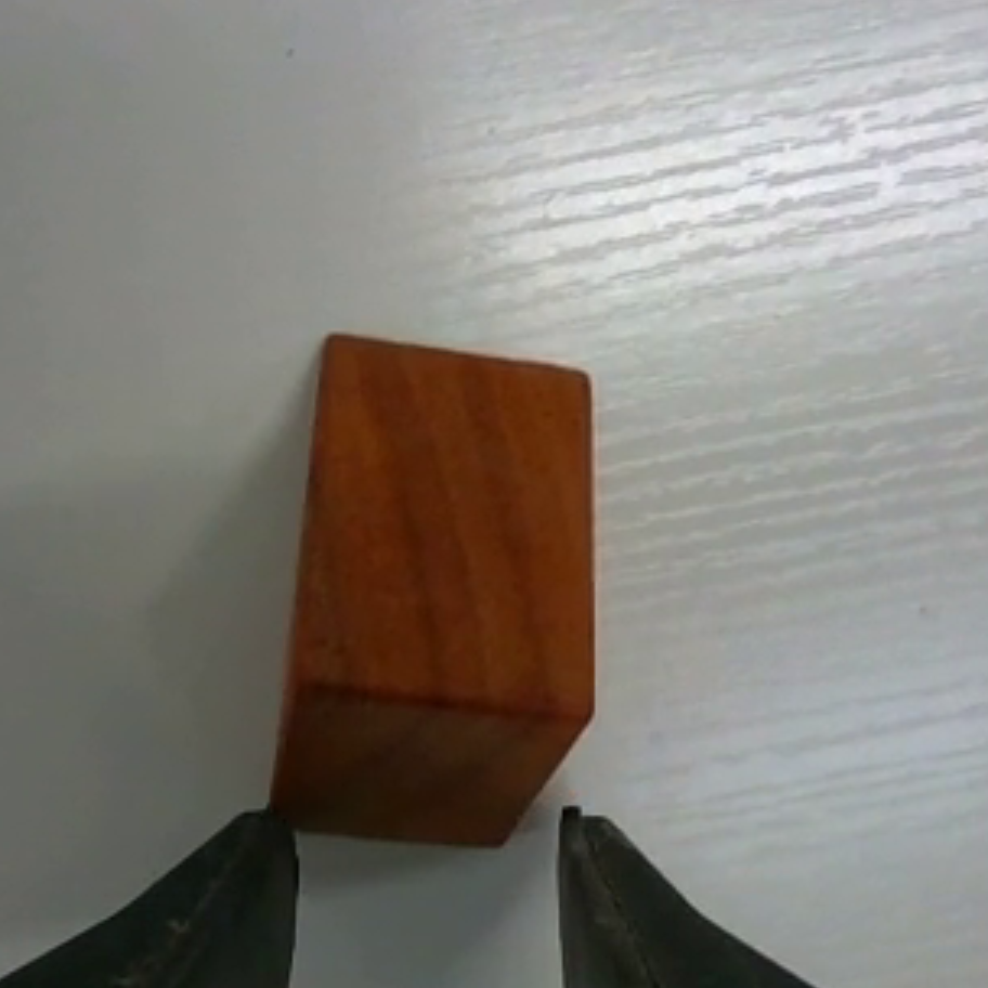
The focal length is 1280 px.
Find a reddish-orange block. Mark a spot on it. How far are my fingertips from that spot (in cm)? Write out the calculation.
Where the fingertips would meet: at (419, 846), depth ≈ 14.9 cm
Reddish-orange block: at (440, 684), depth ≈ 12.2 cm
Forward = object depth − fingertip depth = 12.2 − 14.9 = -2.7 cm
Right of the fingertips ≈ 0.3 cm
Down from the fingertips ≈ -1.9 cm
Total distance = √(forward² + right² + down²) = √((-2.7)² + 0.3² + (-1.9)²) = 3.3 cm
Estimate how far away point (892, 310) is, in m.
0.141
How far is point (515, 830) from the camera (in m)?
0.158
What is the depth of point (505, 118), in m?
0.130
